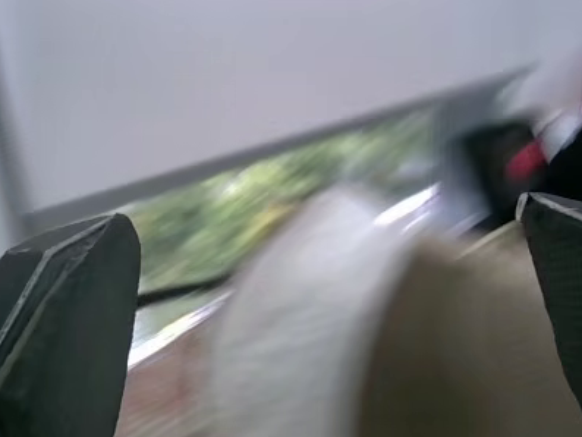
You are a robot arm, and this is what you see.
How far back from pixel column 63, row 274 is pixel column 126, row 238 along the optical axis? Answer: 2.5 centimeters
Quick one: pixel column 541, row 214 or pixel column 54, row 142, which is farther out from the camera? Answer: Pixel column 54, row 142
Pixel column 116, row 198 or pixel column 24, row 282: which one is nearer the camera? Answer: Pixel column 24, row 282
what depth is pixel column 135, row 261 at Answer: 10.0 centimeters
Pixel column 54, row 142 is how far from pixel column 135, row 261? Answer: 69.0 centimeters
